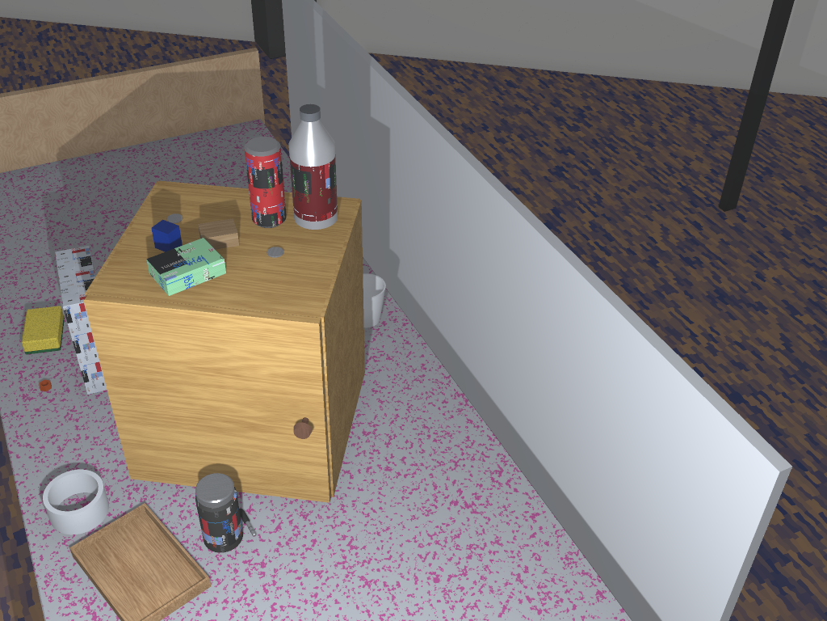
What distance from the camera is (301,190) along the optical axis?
4.662ft

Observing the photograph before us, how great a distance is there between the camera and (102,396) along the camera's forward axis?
1.713 metres

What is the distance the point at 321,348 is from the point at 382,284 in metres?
0.540

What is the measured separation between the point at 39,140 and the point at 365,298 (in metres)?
1.009

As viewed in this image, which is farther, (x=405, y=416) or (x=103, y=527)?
(x=405, y=416)

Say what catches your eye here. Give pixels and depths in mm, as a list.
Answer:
- sponge (43, 330): 1801 mm
- jar (219, 513): 1394 mm

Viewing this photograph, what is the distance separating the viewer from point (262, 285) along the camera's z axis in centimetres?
135.3

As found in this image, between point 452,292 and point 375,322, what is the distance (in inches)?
6.50

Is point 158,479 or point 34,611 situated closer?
point 158,479

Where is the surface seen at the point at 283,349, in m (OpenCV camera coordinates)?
(-0.182, 0.055, 1.330)

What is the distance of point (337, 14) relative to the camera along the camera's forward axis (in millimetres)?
4343

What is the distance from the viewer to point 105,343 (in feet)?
4.494

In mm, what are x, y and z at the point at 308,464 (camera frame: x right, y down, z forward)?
(-164, 240, 1481)

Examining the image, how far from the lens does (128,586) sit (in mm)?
1408

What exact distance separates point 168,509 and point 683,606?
2.664ft

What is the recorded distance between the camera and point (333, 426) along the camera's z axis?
1471 millimetres

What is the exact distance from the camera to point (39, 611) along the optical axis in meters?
2.155

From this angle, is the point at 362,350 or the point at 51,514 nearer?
the point at 51,514
